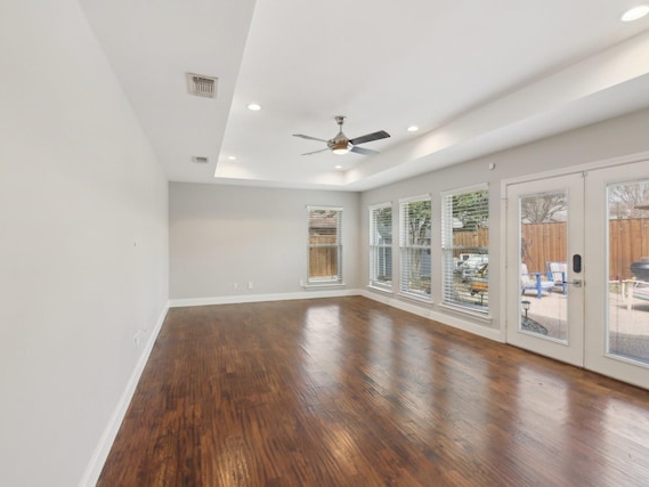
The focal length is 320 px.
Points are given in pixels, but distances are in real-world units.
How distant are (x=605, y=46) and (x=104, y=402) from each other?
4.43m

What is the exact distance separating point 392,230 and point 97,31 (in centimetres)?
561

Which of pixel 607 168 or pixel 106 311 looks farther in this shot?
pixel 607 168

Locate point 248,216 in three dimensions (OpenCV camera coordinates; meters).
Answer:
(-1.70, -0.60, 7.01)

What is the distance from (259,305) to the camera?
21.9 feet

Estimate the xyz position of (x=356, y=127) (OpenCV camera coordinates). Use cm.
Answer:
(41, -152, 419)

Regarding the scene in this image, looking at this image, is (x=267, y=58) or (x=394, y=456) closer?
(x=394, y=456)

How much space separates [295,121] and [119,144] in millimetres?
2106

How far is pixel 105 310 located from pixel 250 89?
7.66 ft

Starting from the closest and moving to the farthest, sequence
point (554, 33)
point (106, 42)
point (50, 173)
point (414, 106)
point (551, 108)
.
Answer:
point (50, 173) → point (106, 42) → point (554, 33) → point (551, 108) → point (414, 106)

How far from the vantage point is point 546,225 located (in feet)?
12.5

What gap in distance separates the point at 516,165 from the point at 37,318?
4.76 meters

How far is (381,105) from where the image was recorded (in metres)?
3.56

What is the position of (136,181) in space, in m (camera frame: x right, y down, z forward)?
(-1.87, -0.61, 3.12)

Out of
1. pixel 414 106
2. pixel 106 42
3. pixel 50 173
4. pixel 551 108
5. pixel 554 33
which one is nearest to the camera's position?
pixel 50 173

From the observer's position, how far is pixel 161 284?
524 centimetres

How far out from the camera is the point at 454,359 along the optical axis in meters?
3.66

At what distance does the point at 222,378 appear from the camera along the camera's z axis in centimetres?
317

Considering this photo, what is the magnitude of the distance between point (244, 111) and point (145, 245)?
1.92 meters

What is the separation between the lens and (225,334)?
183 inches

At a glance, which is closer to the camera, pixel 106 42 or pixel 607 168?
pixel 106 42

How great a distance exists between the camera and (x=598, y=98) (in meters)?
2.75

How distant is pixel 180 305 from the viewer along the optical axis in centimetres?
649
